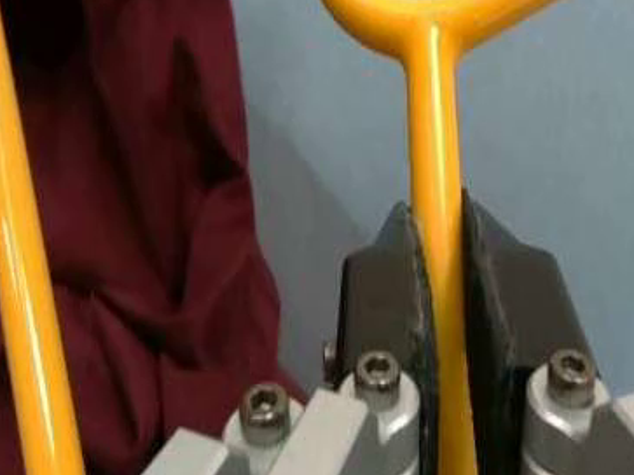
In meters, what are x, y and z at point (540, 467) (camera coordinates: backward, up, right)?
(-0.083, -0.027, 0.034)

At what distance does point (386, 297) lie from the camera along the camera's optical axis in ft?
0.34

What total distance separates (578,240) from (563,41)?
12.5 cm

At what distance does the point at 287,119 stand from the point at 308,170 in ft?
0.13

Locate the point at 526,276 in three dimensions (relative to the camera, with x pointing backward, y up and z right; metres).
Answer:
(-0.103, -0.006, 0.040)

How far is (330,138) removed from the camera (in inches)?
19.73

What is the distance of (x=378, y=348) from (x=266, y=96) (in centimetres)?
44.1

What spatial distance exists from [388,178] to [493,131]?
0.10 meters

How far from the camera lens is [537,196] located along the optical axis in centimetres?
47.1

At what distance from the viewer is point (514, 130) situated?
1.538 feet

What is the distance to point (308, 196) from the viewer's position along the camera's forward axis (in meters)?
0.51

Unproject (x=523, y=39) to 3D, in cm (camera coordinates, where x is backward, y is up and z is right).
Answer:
(-45.6, 12.4, 17.2)

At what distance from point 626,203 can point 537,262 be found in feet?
1.29

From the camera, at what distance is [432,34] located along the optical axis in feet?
0.41

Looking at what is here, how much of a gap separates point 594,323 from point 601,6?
198 millimetres

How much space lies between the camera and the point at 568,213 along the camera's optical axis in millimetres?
461

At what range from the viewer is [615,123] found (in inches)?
16.95

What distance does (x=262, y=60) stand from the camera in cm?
51.4
